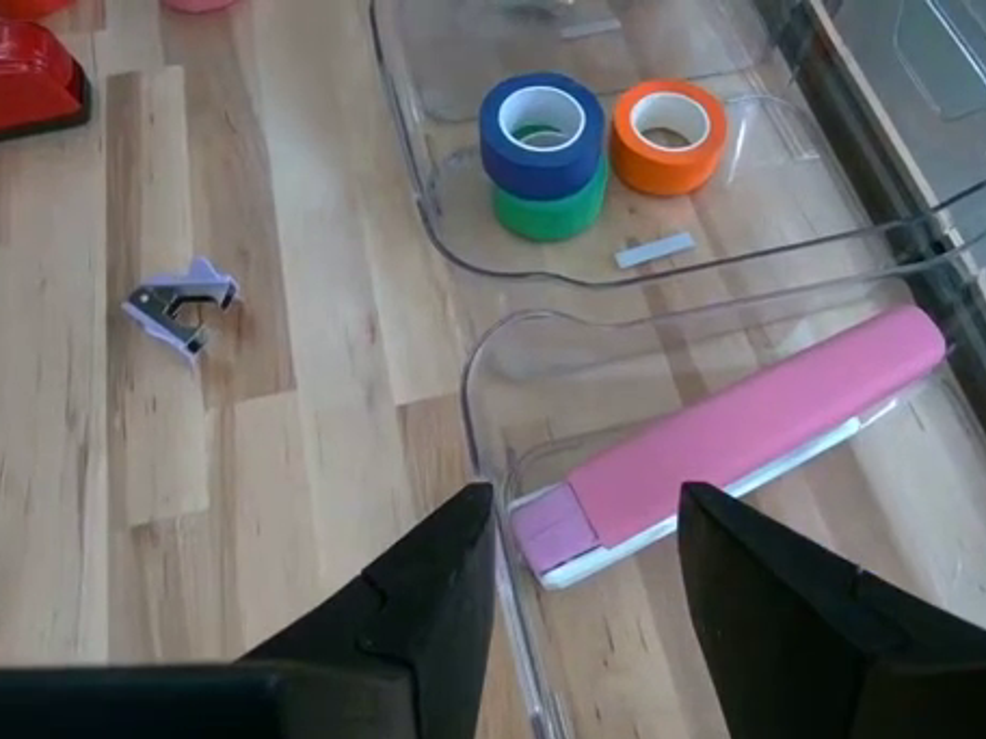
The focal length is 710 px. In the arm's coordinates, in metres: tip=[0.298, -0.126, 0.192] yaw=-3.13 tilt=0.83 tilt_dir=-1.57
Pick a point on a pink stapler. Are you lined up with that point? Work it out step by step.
Pink stapler: pixel (734, 441)
Spot straight below the gripper: (545, 659)
Gap right in the image ≈ 0.066 m
Gap up in the image ≈ 0.067 m
Image right, in the arm's axes = (cos(yaw), sin(yaw)) = (cos(-3.13), sin(-3.13)) = (-1.000, -0.012)
Image up, in the arm's axes = (-sin(yaw), cos(yaw)) = (0.012, -1.000)
Move = gap right * image right + gap up * image up = 0.066 * (-1.000, -0.012) + 0.067 * (0.012, -1.000) = (-0.065, -0.068) m
Target = tip + move = (0.298, -0.126) + (-0.065, -0.068) = (0.233, -0.194) m
Length of the move = sqrt((-0.065)^2 + (-0.068)^2) = 0.094 m
Lined up (within 0.02 m)? 0.094 >= 0.02, so no
